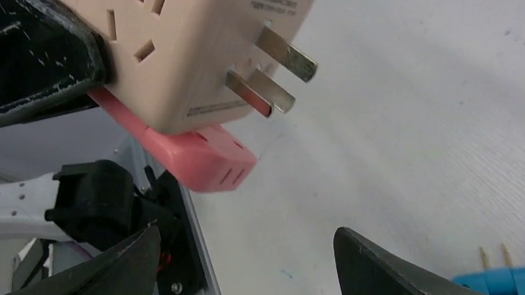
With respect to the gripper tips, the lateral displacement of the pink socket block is 0.013 m left.
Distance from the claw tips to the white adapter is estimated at 0.084 m.
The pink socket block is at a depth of 0.121 m.
